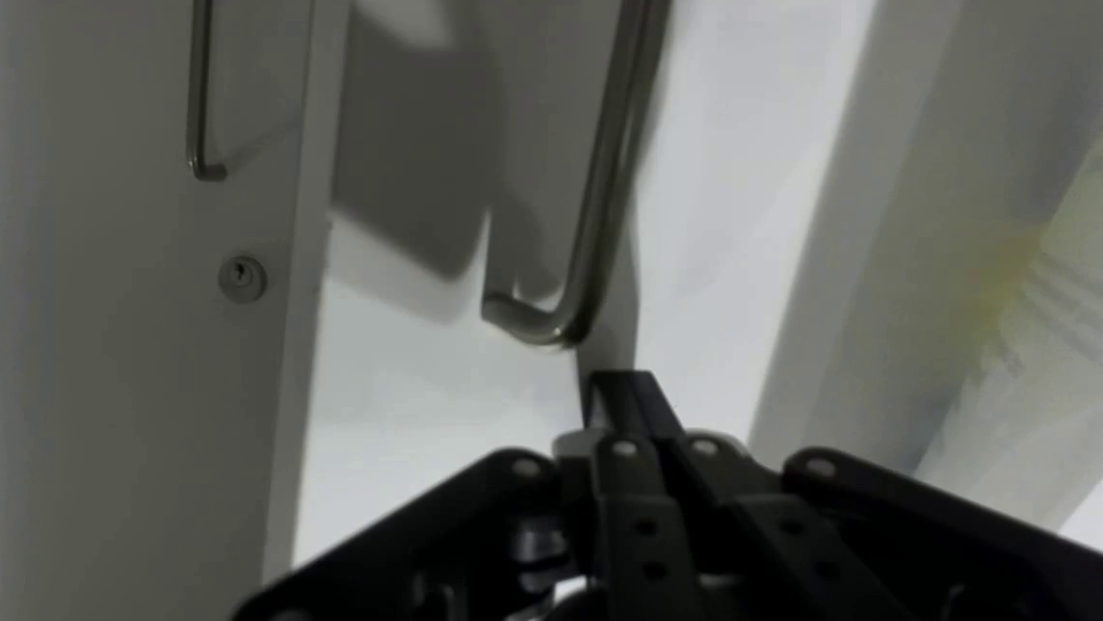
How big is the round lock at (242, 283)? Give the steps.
True size ≈ 2.5 cm
Endpoints: (242, 255), (242, 303)
Apparent size = 303 − 255 = 48 px
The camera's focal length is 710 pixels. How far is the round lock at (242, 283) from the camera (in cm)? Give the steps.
Depth = focal length × true size / apparent size = 710 × 2.5 / 48 = 37.0 cm
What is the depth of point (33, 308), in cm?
37.3
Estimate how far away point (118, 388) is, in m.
0.385
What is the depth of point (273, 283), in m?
0.366
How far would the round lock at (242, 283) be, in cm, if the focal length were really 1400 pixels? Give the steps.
Depth = focal length × true size / apparent size = 1400 × 2.5 / 48 = 72.9 cm
